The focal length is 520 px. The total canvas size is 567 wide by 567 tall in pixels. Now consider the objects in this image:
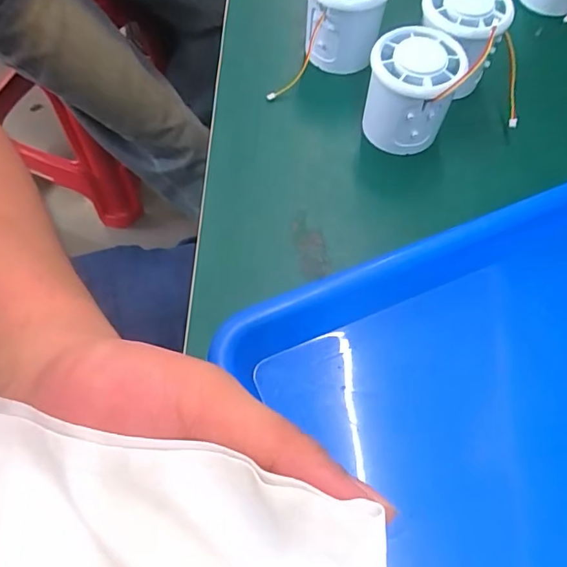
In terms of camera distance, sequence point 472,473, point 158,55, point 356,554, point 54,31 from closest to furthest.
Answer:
point 356,554 < point 472,473 < point 54,31 < point 158,55

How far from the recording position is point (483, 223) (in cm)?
29.3

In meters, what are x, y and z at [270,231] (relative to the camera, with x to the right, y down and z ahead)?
(-0.008, -0.033, 0.327)

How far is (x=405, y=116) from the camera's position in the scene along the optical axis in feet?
1.064

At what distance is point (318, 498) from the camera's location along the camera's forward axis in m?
0.137

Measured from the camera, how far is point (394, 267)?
28.0cm

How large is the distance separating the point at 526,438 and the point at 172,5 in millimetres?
879

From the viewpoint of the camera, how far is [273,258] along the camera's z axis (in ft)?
1.046

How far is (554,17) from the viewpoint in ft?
1.395

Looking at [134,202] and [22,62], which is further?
[134,202]

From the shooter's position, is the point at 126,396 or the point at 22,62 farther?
the point at 22,62

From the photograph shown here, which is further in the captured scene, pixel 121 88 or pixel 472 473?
pixel 121 88

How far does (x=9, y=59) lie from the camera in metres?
0.751

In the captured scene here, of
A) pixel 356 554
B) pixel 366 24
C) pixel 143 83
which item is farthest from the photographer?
pixel 143 83

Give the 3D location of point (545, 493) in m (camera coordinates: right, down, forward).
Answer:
(0.130, 0.104, 0.253)

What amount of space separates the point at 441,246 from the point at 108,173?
90.0 centimetres

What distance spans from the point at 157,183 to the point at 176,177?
4.5 cm

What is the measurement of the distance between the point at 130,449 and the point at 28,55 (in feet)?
2.496

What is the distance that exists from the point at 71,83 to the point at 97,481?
739 millimetres

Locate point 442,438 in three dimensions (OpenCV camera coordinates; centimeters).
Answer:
(8.2, 8.0, 26.4)

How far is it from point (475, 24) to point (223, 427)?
0.313 metres

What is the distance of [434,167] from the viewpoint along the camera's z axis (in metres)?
0.361

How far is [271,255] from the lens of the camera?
0.320 m
